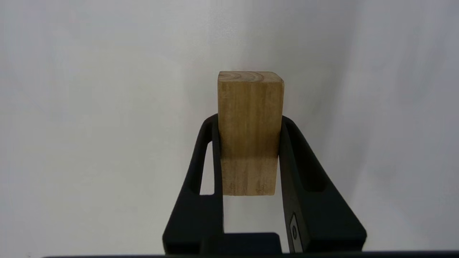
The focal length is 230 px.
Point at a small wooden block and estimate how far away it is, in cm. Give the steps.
Pixel: (251, 90)
Opposite edges: (219, 133), (279, 133)
Size in the image = 279 − 219 = 60 px
Physical size ≈ 2.9 cm
Depth = focal length × physical size ÷ size in the image = 230 × 2.9 ÷ 60 = 11.1 cm
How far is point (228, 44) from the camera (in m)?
0.139
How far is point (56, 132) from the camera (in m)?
0.169
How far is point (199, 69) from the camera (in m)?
0.146
